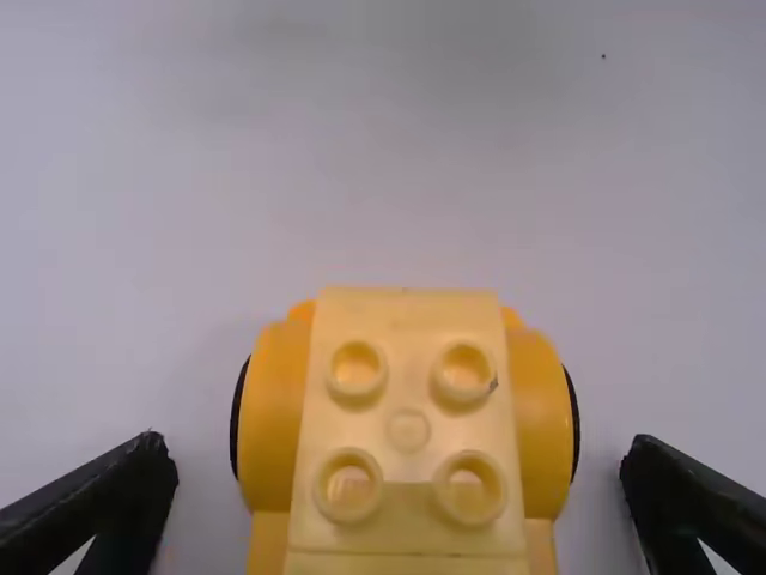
(1) Estimate the gripper-frame move that brings the fingertips to the car at column 408, row 418.
Solution: 2 millimetres right / 26 millimetres up / 17 millimetres back
